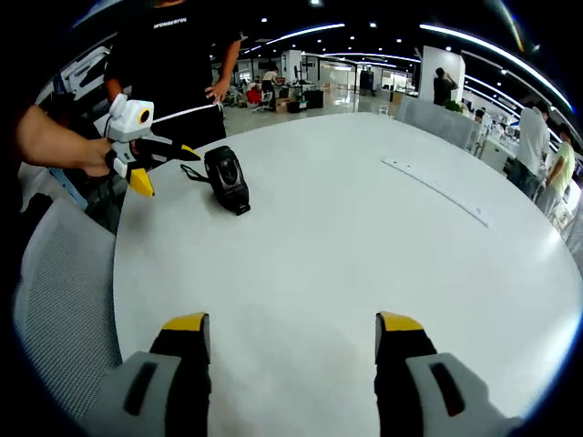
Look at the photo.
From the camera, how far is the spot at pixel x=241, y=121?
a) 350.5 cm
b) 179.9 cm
a) 350.5 cm
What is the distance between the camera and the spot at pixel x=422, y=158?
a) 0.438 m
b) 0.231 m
a) 0.438 m
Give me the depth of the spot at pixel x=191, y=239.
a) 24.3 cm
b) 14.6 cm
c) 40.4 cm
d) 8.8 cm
a) 24.3 cm
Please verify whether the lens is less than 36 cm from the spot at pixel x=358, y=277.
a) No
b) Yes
b) Yes
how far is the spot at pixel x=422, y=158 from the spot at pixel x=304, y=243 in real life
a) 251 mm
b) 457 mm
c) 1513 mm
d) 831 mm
b) 457 mm
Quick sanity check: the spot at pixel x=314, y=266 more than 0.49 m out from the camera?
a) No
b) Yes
a) No
